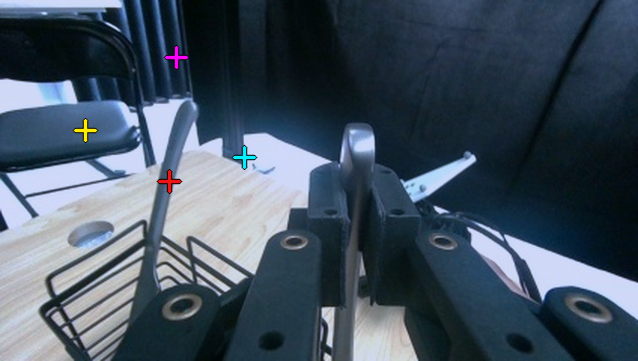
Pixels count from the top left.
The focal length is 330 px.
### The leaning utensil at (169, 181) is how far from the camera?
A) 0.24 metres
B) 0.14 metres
A) 0.24 metres

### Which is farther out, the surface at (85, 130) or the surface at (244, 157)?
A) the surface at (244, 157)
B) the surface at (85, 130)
A) the surface at (244, 157)

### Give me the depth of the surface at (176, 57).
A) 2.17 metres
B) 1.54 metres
A) 2.17 metres

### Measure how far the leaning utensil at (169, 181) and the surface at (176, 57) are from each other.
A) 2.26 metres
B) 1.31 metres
A) 2.26 metres

